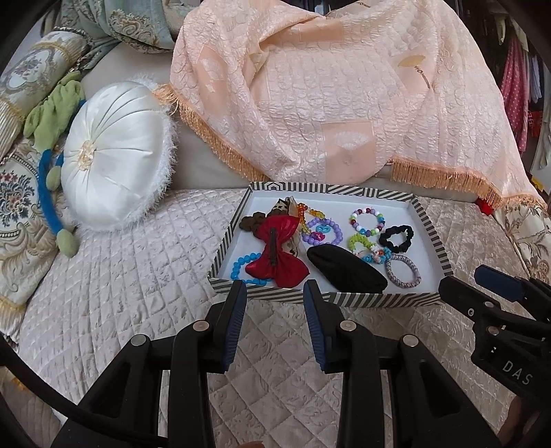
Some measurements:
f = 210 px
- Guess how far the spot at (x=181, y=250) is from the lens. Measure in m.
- It's 0.34 m away.
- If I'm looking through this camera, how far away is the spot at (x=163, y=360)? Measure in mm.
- Depth: 63 mm.
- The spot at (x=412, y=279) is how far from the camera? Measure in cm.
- Depth: 25 cm.
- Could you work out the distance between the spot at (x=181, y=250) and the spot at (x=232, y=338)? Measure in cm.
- About 29 cm.
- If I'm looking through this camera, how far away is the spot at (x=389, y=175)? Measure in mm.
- Estimated at 391 mm.
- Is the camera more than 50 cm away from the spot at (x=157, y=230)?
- No.
